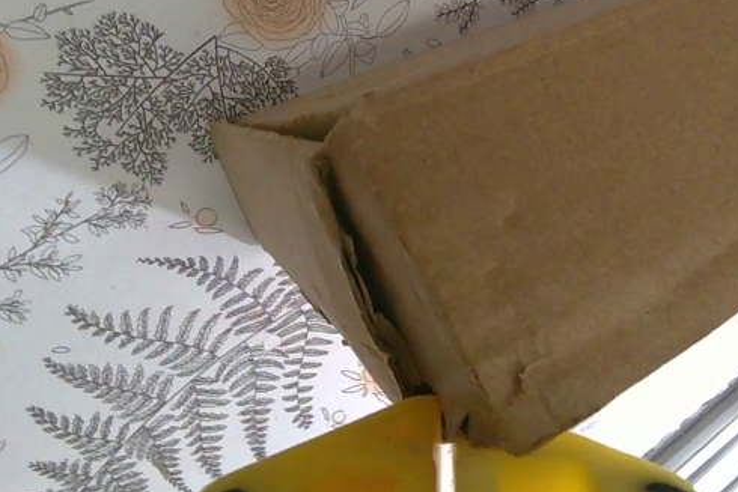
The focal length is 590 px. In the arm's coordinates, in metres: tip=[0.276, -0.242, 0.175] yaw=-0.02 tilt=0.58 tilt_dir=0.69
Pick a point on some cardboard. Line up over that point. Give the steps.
Cardboard: at (524, 211)
Where the gripper would land: (269, 267)
Error right in the picture ≈ 0.008 m
Error up in the picture ≈ 0.034 m
Picture right, in the arm's axes = (cos(yaw), sin(yaw)) = (cos(-0.02), sin(-0.02)) = (1.000, -0.020)
Picture up, in the arm's axes = (-sin(yaw), cos(yaw)) = (0.020, 1.000)
Move = error right × picture right + error up × picture up = 0.008 × (1.000, -0.020) + 0.034 × (0.020, 1.000) = (0.009, 0.034) m
Target = tip + move = (0.276, -0.242) + (0.009, 0.034) = (0.285, -0.208) m
Distance to move = √(0.009² + 0.034²) = 0.035 m
Lined up to begin with (within 0.02 m)? 0.035 ≥ 0.02, so no
